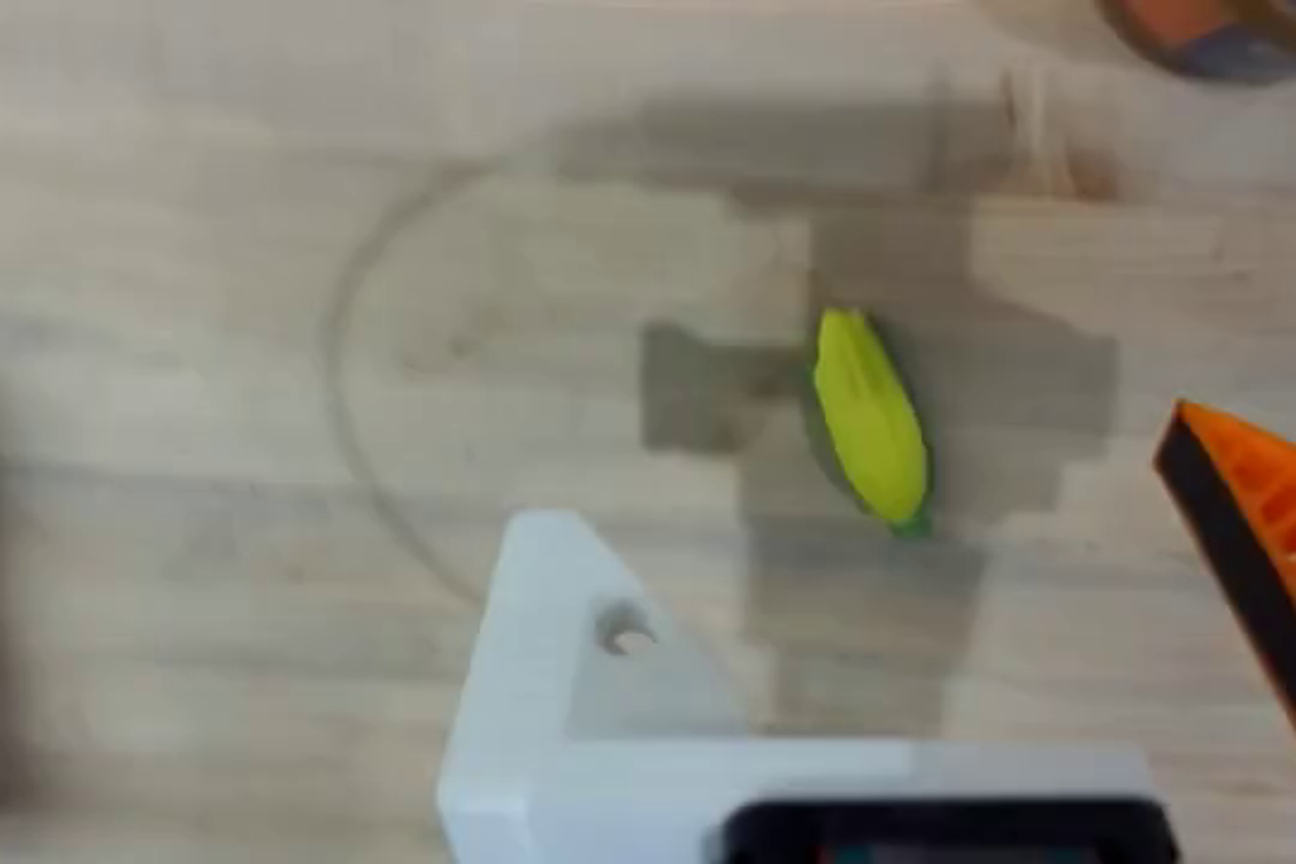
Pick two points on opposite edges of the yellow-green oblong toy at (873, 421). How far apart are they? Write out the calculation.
Real size: about 3.5 cm
Edges: (827, 440), (914, 405)
Size in pixels = sqrt((914 - 827)^2 + (440 - 405)^2) = 94 px
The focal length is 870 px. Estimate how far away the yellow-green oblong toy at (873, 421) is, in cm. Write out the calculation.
Depth = focal length * real size / size in pixels = 870 * 3.5 / 94 = 32.4 cm
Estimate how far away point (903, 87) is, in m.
0.338
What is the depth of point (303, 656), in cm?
36.8
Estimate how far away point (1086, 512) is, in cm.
36.1
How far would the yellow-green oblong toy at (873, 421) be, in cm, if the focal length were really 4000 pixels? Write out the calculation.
Depth = focal length * real size / size in pixels = 4000 * 3.5 / 94 = 148.9 cm
